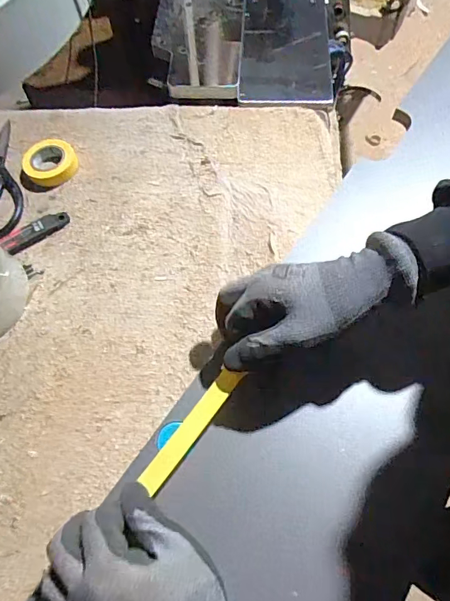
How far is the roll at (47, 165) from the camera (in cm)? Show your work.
Opposite edges: (21, 164), (78, 164)
Real span ≈ 7.4 cm
Apparent span = 78 - 21 = 57 px
Focal length ≈ 430 px
Depth = focal length × real span / apparent span = 430 × 7.4 / 57 = 55.8 cm
